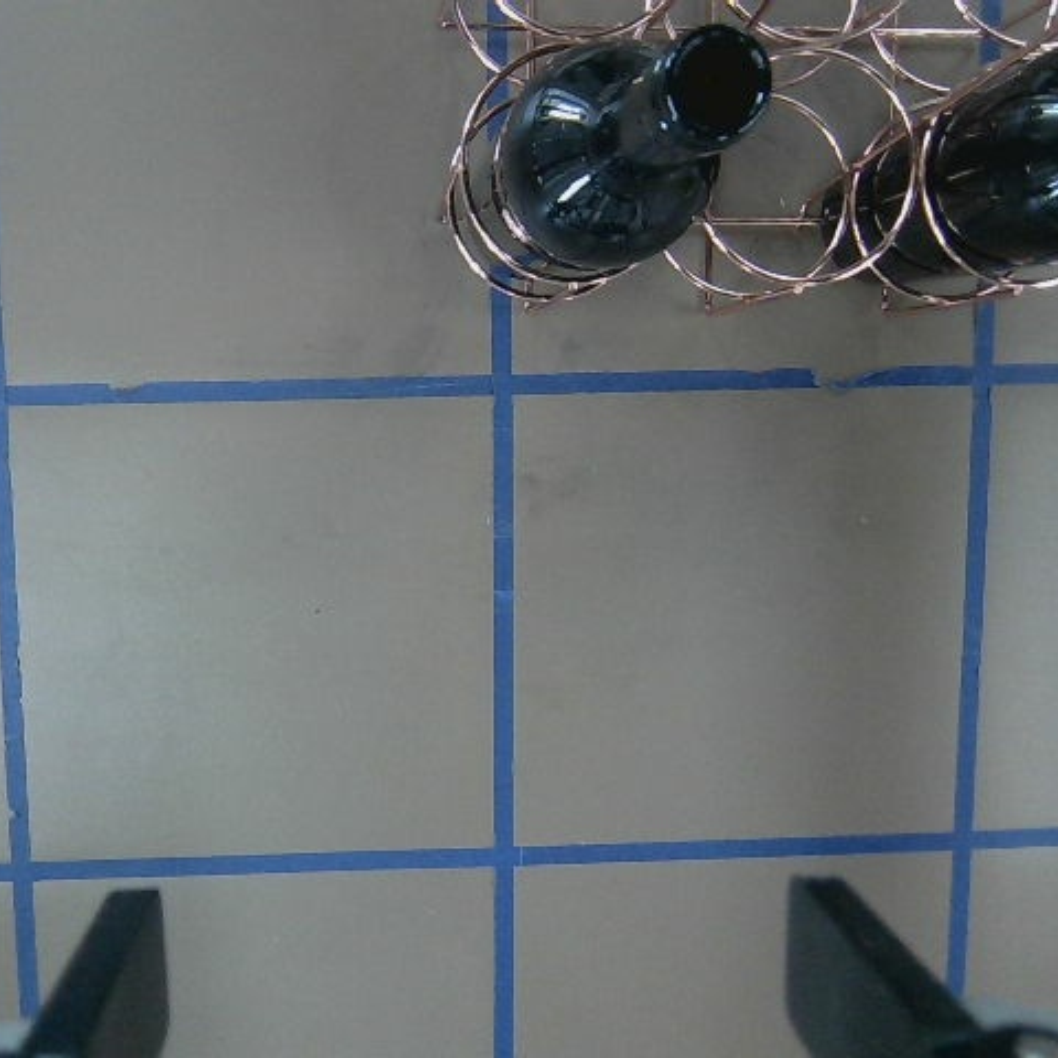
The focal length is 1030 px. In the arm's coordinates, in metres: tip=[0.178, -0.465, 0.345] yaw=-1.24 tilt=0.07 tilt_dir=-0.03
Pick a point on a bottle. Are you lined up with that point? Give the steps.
Bottle: at (616, 133)
Spot straight below the gripper: (402, 615)
Offset right in the image ~ 0.060 m
Offset up in the image ~ 0.165 m
Image right, in the arm's axes = (cos(yaw), sin(yaw)) = (cos(-1.24), sin(-1.24)) = (0.325, -0.946)
Image up, in the arm's axes = (-sin(yaw), cos(yaw)) = (0.946, 0.325)
Move = offset right * image right + offset up * image up = 0.060 * (0.325, -0.946) + 0.165 * (0.946, 0.325) = (0.176, -0.003) m
Target = tip + move = (0.178, -0.465) + (0.176, -0.003) = (0.354, -0.468) m
Length of the move = sqrt(0.176**2 + (-0.003)**2) = 0.176 m
Lined up (within 0.02 m)? 0.176 >= 0.02, so no
